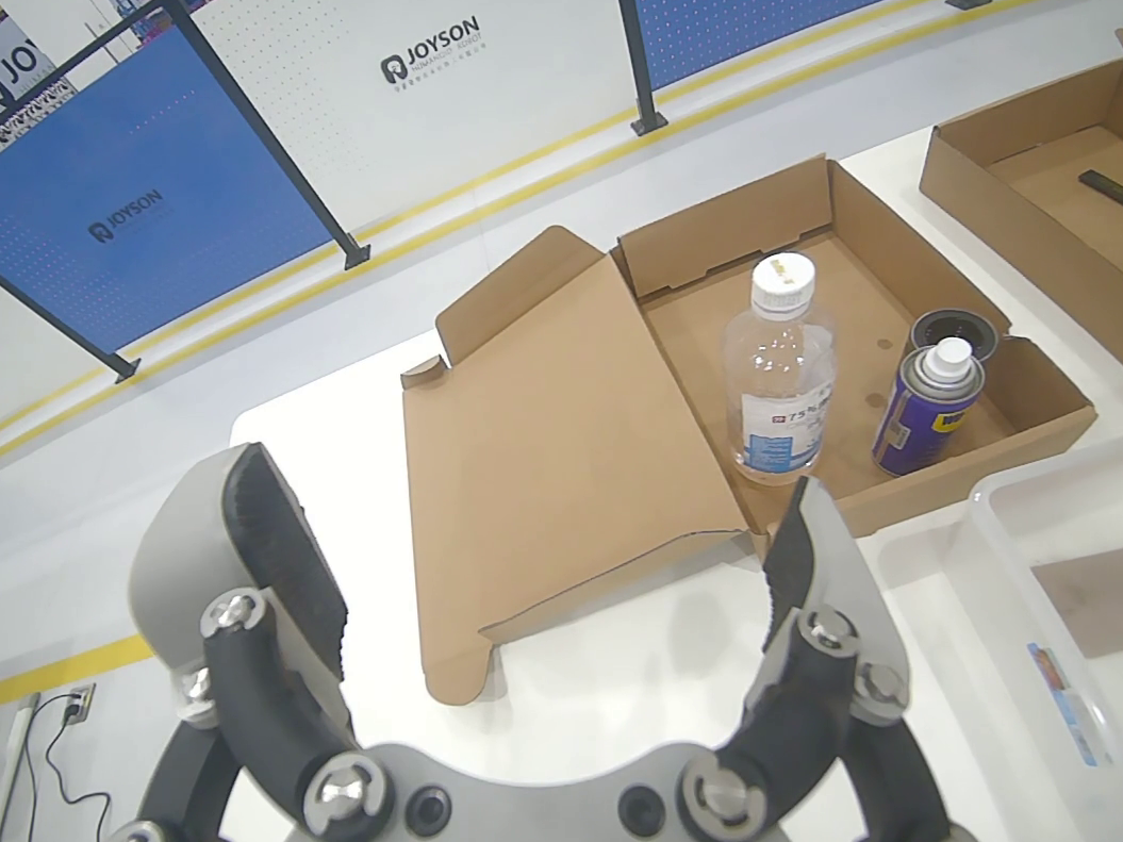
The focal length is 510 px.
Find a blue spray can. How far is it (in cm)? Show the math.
Pixel: (940, 383)
Edges: (895, 386), (957, 426)
Size in pixels = √((957 − 895)² + (426 − 386)²) = 74 px
Actual size ≈ 4.4 cm
Depth = focal length × actual size ÷ size in pixels = 510 × 4.4 ÷ 74 = 30.3 cm
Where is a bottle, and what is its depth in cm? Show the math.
Pixel: (779, 345)
Edges: (725, 372), (836, 365)
Size in pixels = √((836 − 725)² + (372 − 365)²) = 111 px
Actual size ≈ 6.0 cm
Depth = focal length × actual size ÷ size in pixels = 510 × 6.0 ÷ 111 = 27.6 cm
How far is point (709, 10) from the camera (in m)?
1.928
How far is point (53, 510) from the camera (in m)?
2.190
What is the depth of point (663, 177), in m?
1.942
